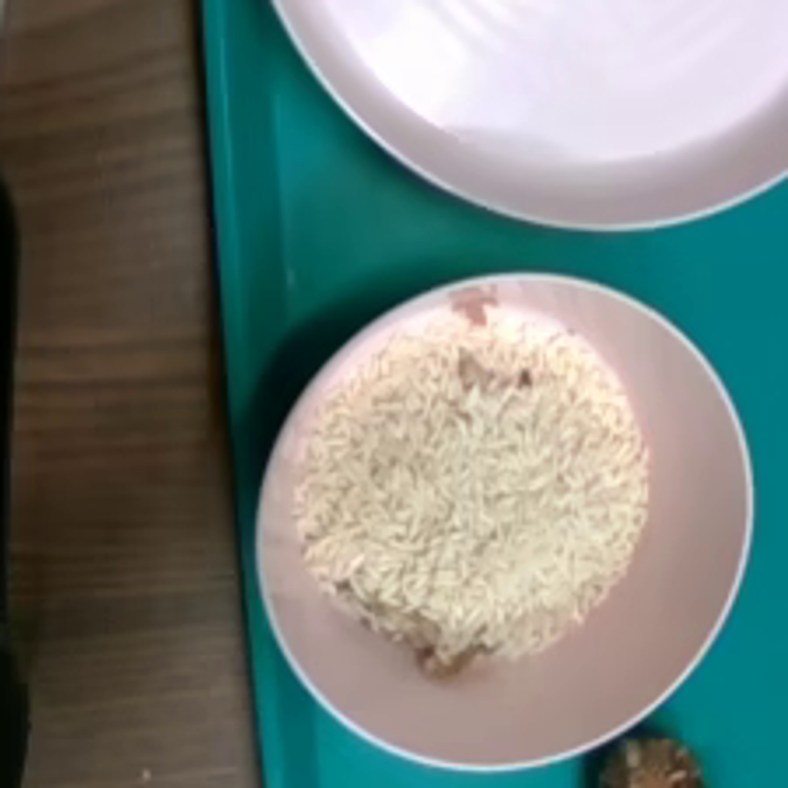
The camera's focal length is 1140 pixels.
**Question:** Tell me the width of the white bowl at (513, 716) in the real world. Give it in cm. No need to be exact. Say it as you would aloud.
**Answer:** Twelve centimetres.

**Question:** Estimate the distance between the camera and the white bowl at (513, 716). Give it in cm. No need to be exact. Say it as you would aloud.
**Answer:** Twenty-nine centimetres.

